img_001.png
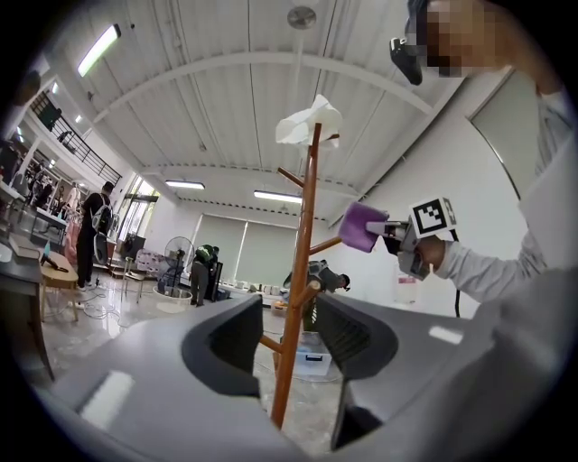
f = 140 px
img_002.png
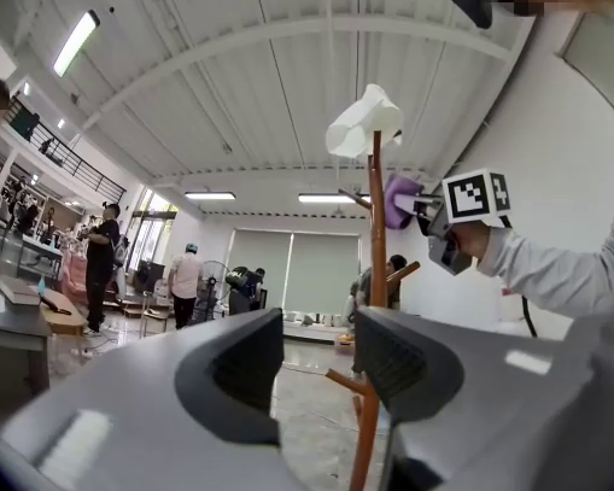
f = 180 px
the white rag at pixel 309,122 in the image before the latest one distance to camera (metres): 0.37
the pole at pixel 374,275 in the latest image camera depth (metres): 0.35
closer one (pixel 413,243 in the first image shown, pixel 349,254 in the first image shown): pixel 413,243 in the first image shown
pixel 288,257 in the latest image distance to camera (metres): 4.26
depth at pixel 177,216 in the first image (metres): 3.83
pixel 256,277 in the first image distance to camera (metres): 3.70
